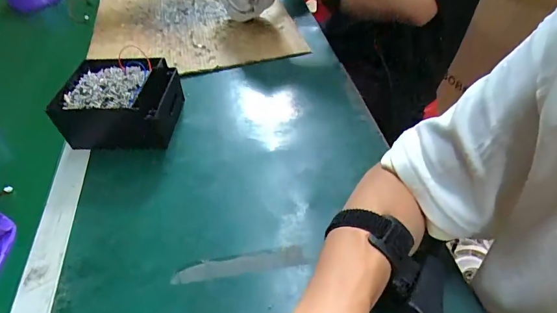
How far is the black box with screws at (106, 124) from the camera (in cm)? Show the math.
Edges: (47, 105), (183, 105)
Physical size: about 20.1 cm
Apparent size = 183 - 47 = 136 px
Focal length: about 360 px
Depth = focal length * physical size / apparent size = 360 * 20.1 / 136 = 53.2 cm
